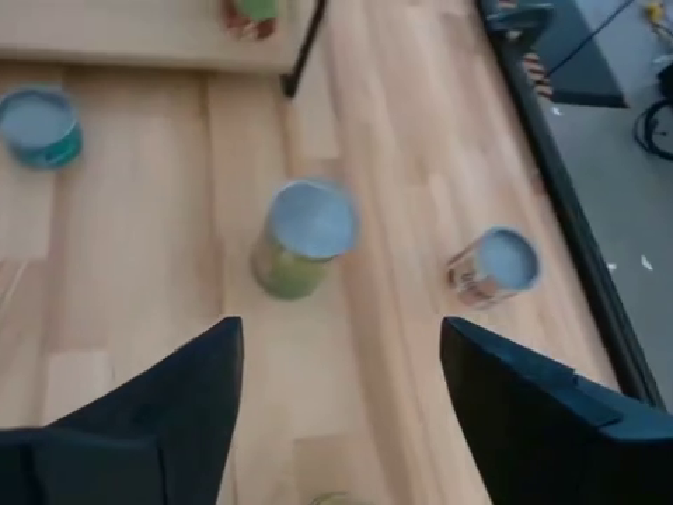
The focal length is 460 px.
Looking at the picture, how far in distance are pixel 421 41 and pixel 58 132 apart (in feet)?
1.495

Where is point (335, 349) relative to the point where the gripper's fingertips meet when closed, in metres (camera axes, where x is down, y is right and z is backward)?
(0.066, -0.004, -0.291)

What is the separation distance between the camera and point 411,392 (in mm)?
407

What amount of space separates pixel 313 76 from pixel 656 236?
184.8 cm

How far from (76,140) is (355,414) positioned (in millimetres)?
340

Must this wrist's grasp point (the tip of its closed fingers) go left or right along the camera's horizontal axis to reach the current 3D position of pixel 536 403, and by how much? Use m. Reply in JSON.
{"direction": "right", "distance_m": 0.028}

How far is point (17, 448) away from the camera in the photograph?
0.110 ft

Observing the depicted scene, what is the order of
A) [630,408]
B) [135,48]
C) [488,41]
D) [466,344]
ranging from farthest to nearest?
[488,41]
[135,48]
[466,344]
[630,408]

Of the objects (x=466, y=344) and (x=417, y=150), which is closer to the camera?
(x=466, y=344)

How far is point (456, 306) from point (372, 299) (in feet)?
0.290

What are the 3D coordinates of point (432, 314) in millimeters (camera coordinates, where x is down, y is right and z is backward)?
(60, 91, -444)

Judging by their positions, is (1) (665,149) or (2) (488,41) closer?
(2) (488,41)

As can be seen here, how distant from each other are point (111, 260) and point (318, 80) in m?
0.306

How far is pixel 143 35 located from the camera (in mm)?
417

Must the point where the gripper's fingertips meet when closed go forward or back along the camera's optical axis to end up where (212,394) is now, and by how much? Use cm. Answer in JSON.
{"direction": "back", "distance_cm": 3.1}

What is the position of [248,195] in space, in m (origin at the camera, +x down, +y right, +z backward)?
(-0.055, -0.085, -0.435)

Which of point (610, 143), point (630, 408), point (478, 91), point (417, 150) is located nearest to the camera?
point (630, 408)

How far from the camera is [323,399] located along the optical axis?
0.379 meters

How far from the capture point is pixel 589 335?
49.4cm

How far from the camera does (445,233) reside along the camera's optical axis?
1.605 feet

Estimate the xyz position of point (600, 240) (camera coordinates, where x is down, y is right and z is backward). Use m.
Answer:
(-0.044, 0.977, -1.752)

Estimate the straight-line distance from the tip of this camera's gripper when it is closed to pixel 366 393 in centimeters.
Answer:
30.2

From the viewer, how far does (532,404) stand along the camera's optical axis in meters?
0.074

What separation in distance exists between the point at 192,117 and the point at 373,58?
0.803 feet

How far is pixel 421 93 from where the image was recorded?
566 mm

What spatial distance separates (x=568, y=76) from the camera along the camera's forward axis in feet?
6.950

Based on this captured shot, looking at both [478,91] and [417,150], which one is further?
[478,91]
